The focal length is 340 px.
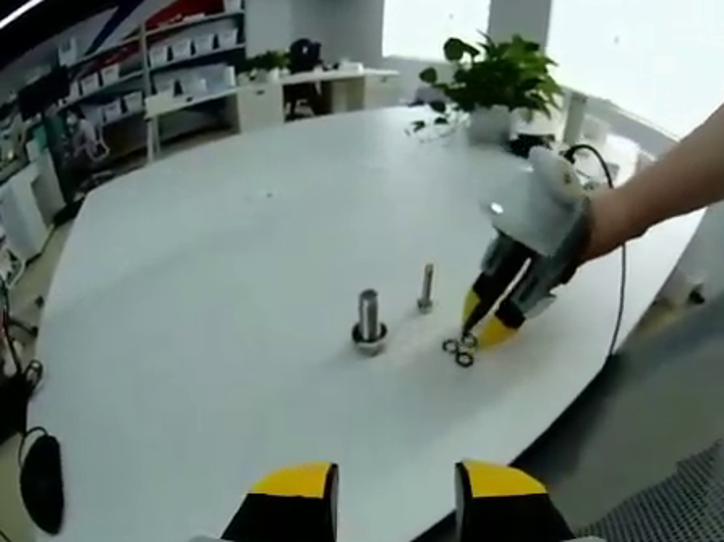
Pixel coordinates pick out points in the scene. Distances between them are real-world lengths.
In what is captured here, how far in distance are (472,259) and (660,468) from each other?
1.188 feet

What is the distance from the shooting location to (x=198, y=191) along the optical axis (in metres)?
0.702

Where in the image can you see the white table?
[224,290]

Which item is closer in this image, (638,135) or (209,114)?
(638,135)

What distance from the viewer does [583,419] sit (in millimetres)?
259

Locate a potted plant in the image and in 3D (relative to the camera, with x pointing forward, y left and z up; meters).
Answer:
[496, 75], at (0.793, -0.355, 0.559)

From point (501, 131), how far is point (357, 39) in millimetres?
4349

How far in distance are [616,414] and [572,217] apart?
0.211 m

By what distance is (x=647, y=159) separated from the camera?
88.6 cm

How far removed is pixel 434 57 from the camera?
3395 millimetres

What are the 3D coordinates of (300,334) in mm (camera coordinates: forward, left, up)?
(365, 67, -67)

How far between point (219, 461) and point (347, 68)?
385.6 cm

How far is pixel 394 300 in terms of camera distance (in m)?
0.402

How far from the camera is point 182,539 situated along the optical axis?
7.33 inches

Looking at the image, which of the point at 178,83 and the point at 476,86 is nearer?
the point at 476,86

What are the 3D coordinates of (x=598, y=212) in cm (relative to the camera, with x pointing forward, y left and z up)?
(24.8, -20.5, 5.8)

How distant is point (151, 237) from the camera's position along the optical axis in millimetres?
559

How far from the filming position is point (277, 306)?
15.72 inches

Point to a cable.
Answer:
(622, 285)

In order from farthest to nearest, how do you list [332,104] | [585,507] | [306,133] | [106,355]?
[332,104] → [306,133] → [106,355] → [585,507]
